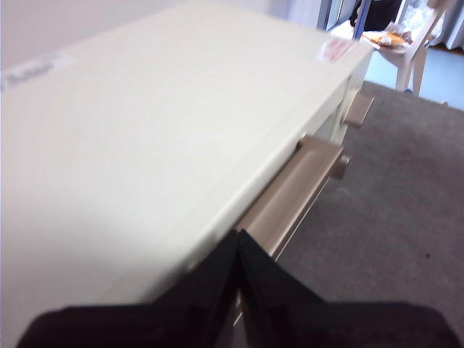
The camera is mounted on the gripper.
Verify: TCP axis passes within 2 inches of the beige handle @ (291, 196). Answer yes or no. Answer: Yes
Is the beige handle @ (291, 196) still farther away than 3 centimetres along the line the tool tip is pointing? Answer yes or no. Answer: Yes
